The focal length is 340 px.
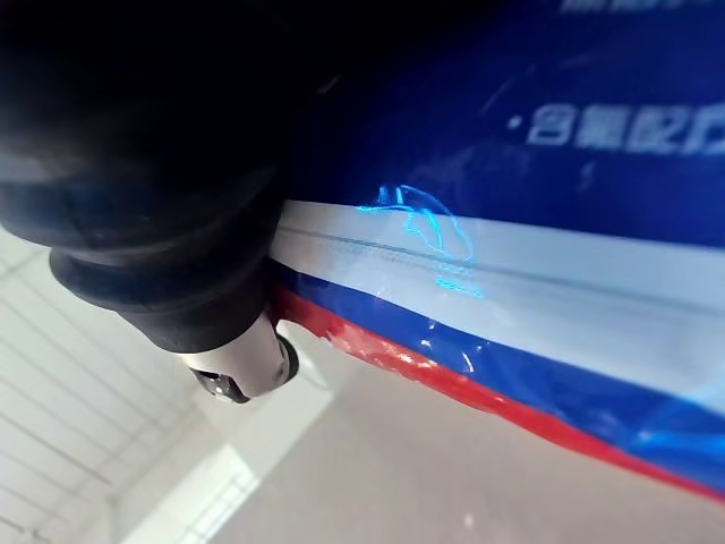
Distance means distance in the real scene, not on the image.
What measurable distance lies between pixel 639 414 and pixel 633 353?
1.4cm

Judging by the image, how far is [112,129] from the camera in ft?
0.299

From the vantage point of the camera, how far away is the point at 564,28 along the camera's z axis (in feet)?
0.221

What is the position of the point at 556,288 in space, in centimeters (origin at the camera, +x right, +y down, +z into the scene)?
(4.1, 0.1, 7.0)

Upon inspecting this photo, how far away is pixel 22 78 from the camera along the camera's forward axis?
0.263 feet

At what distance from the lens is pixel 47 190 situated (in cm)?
9.3

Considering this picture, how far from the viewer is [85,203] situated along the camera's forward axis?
9.6 centimetres

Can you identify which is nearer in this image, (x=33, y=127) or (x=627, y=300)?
(x=627, y=300)

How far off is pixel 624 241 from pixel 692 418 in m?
0.035

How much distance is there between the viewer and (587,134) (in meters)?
0.065

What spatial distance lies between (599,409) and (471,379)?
0.028 m

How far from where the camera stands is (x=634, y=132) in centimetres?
6.0

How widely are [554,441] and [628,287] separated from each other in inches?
1.88

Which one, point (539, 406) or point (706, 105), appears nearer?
point (706, 105)

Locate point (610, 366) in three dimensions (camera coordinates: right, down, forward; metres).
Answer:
(0.051, 0.016, 0.069)

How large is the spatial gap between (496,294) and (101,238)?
4.40 inches

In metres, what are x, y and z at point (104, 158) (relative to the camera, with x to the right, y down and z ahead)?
(-0.067, -0.034, 0.093)

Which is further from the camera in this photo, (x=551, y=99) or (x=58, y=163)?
(x=58, y=163)

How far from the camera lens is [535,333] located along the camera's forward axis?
0.253 ft

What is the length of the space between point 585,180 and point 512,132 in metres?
0.018

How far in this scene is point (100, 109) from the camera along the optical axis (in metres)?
0.089
